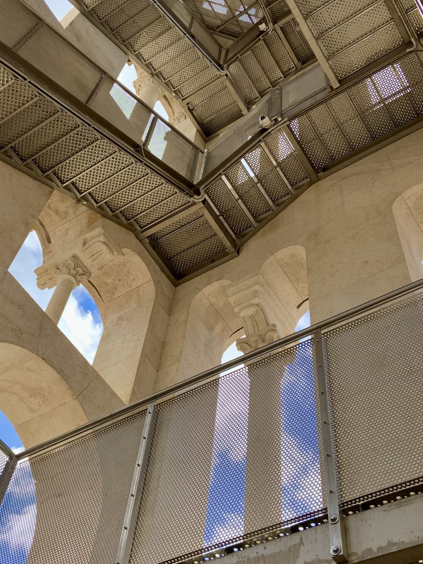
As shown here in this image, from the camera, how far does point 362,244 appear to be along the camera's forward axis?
1357 centimetres

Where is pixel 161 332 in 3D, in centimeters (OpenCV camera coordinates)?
(-102, 103, 1566)

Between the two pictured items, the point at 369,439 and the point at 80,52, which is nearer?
the point at 369,439

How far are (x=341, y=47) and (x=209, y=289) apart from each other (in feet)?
17.9

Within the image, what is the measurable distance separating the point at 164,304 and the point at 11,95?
555 centimetres

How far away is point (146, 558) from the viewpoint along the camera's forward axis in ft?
20.7

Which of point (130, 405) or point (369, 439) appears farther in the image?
point (130, 405)

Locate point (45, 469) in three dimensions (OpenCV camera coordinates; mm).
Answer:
(-1693, 1909, 7781)

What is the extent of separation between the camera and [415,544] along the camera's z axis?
17.0ft

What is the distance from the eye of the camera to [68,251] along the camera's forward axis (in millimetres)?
15271

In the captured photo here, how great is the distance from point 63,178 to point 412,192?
6454 mm

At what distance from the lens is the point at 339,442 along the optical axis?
605cm

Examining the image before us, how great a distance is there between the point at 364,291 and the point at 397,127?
4.95 meters

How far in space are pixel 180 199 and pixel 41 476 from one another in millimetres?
8629

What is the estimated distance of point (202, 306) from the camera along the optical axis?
53.8 ft

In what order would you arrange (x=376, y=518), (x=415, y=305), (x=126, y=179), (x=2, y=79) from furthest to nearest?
1. (x=126, y=179)
2. (x=2, y=79)
3. (x=415, y=305)
4. (x=376, y=518)

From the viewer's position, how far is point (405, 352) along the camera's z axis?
6303 millimetres

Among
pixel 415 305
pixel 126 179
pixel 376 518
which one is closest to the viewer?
pixel 376 518

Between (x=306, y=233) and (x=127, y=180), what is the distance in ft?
11.7

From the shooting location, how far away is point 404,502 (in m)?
5.43

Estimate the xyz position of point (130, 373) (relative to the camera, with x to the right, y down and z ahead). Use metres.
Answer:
(-1.50, 1.69, 14.16)

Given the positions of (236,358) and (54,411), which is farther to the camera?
(54,411)

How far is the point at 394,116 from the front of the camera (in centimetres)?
1597
